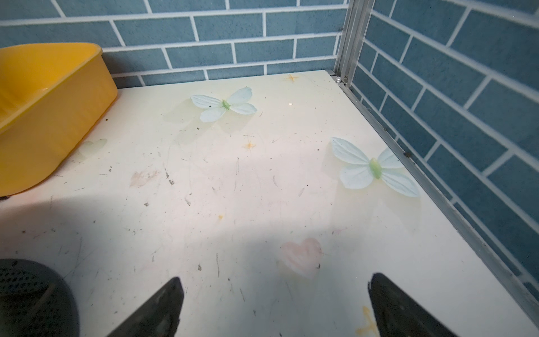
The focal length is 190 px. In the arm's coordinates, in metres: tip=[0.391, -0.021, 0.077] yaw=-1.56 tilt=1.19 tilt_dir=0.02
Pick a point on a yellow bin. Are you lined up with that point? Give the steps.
Yellow bin: at (59, 90)
Spot straight below the gripper: (272, 309)
Offset right in the picture ≈ -0.244 m
Offset up in the picture ≈ 0.190 m
Picture right, in the arm's axes = (cos(yaw), sin(yaw)) = (cos(-1.56), sin(-1.56)) = (0.011, -1.000)
Picture up, in the arm's axes = (-sin(yaw), cos(yaw)) = (1.000, 0.011)
Move = offset right × picture right + offset up × picture up = -0.244 × (0.011, -1.000) + 0.190 × (1.000, 0.011) = (0.187, 0.246) m
Target = tip + move = (0.391, -0.021) + (0.187, 0.246) = (0.578, 0.225) m
Distance to move = √(0.187² + 0.246²) = 0.309 m
Lined up (within 0.02 m)? 0.309 ≥ 0.02, so no
